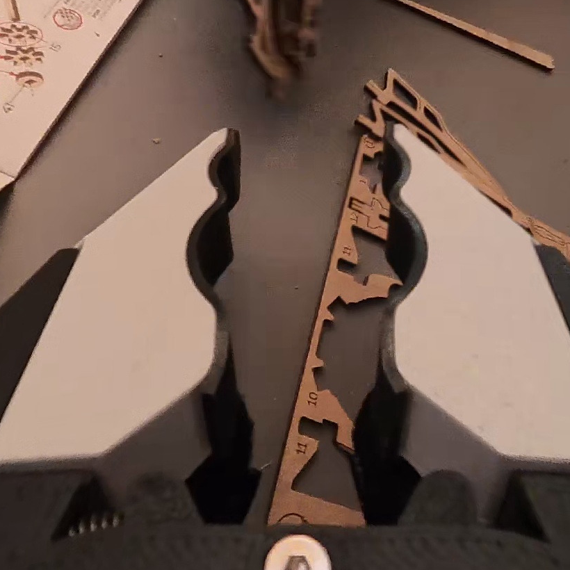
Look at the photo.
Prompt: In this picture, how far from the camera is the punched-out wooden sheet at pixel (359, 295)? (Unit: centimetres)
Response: 19 centimetres

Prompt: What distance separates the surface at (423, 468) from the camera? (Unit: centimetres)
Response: 8 centimetres

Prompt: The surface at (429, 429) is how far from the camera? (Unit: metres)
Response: 0.07 metres

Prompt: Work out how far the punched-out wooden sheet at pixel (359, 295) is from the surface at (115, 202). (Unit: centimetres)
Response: 8 centimetres

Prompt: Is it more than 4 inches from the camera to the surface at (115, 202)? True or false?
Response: true

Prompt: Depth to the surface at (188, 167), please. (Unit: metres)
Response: 0.11 metres

